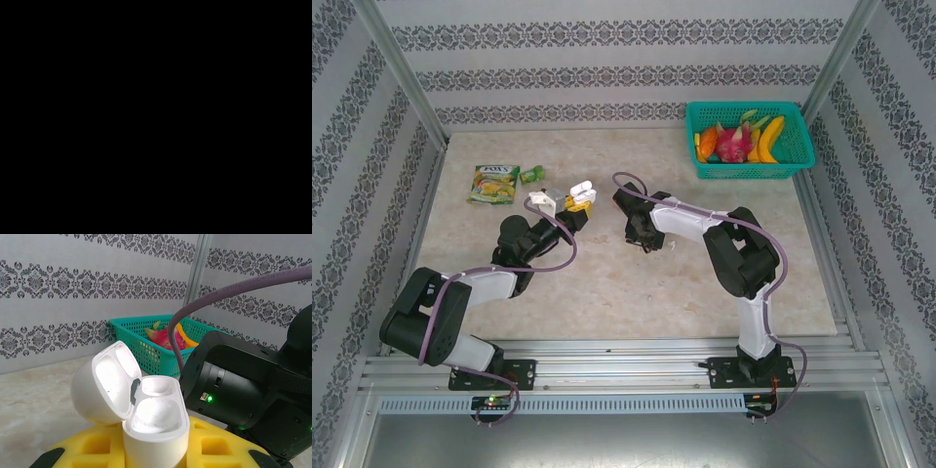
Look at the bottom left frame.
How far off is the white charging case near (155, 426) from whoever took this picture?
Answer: roughly 0.063 m
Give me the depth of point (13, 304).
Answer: roughly 0.410 m
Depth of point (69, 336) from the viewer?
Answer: roughly 0.529 m
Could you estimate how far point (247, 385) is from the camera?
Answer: roughly 0.152 m
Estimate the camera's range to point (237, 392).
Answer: roughly 0.150 m
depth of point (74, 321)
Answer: roughly 0.524 m
